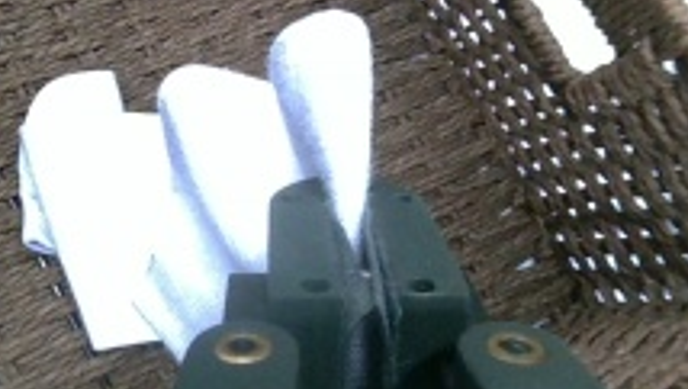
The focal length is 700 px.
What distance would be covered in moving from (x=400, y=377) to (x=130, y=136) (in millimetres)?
191

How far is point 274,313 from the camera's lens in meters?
0.08

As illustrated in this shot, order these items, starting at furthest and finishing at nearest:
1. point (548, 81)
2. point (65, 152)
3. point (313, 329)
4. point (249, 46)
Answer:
point (249, 46) > point (548, 81) > point (65, 152) > point (313, 329)

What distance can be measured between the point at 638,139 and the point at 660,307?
0.210 feet

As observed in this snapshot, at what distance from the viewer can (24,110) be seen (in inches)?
10.00

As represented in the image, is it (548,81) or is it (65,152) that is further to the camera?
(548,81)

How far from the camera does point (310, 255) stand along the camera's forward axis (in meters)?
0.09

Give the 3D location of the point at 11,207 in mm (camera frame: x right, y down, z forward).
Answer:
(-123, 5, 246)

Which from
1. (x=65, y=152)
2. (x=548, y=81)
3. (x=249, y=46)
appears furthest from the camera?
(x=249, y=46)

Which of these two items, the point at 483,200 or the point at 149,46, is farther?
the point at 483,200

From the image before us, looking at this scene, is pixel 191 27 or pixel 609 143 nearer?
pixel 609 143

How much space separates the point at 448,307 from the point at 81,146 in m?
0.19

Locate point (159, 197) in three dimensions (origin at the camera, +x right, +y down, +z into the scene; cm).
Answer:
(-6.7, 0.1, 24.6)

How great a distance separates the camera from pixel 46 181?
9.19 inches

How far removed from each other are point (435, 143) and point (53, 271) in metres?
0.17

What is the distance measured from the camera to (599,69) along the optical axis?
0.24 m

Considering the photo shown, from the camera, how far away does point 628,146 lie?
0.811 ft

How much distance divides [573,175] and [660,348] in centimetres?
7.6

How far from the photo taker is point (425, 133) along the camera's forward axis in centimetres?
30.6

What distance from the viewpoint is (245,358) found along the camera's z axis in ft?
0.23

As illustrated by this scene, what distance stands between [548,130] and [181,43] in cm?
14.9

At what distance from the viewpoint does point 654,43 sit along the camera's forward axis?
0.22m

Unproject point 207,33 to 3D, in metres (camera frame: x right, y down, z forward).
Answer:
(-0.057, -0.066, 0.284)
